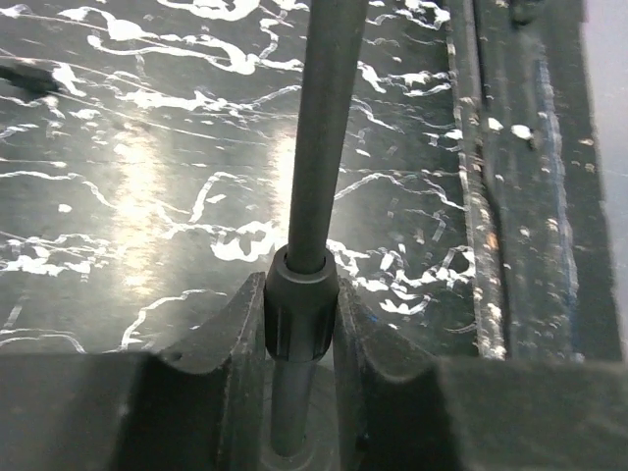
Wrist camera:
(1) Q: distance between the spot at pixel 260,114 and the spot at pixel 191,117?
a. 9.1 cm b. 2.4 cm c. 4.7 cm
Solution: c. 4.7 cm
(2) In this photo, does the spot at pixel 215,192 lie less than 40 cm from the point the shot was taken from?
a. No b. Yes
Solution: b. Yes
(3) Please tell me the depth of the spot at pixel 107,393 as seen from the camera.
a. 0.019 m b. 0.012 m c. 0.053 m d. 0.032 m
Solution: d. 0.032 m
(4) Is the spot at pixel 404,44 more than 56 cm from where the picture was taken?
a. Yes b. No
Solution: b. No
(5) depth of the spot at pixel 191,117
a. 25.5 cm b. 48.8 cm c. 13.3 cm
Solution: a. 25.5 cm
